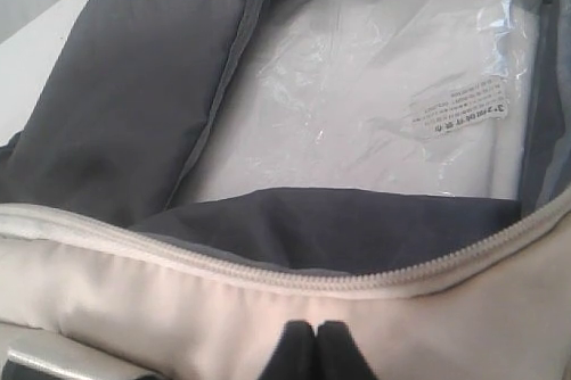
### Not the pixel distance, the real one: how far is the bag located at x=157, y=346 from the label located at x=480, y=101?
22.1 cm

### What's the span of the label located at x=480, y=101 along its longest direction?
4.9 cm

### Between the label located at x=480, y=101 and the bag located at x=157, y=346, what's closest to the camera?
the bag

